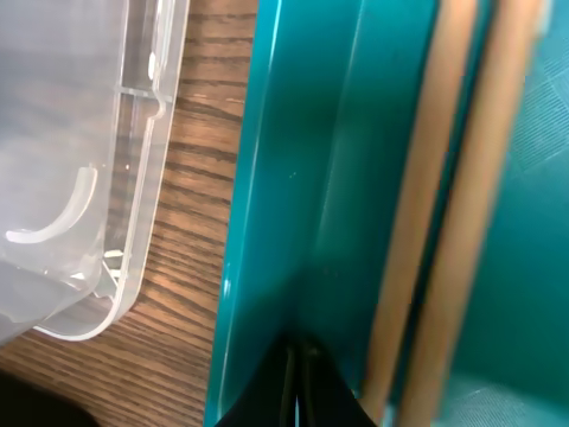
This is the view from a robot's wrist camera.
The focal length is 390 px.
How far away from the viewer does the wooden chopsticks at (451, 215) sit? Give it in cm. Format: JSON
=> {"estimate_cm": 8}
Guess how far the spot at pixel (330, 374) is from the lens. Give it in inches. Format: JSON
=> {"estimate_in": 3}
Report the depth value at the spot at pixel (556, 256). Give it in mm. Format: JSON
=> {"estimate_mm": 81}
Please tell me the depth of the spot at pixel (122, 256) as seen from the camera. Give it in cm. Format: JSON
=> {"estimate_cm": 11}
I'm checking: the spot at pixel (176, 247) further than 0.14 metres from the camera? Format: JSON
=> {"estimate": false}
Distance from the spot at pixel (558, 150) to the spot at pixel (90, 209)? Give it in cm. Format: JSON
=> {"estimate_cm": 12}
